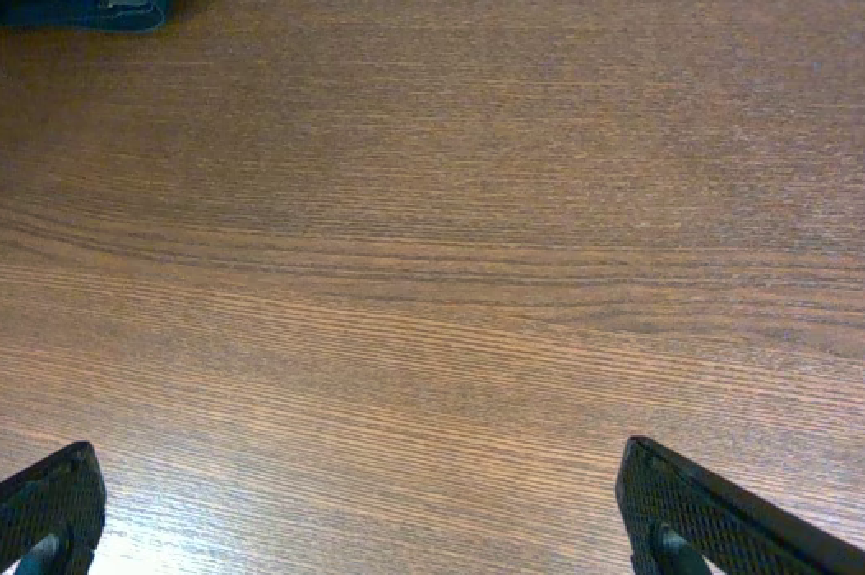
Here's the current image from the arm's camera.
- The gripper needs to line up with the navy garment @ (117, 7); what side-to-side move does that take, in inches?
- 5.8 in left.
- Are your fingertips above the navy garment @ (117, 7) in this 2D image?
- No.
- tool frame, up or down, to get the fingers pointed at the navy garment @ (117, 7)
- Up.
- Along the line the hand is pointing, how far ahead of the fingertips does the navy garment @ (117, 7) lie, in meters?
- Around 0.285 m.
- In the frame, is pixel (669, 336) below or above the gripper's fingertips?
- Above.
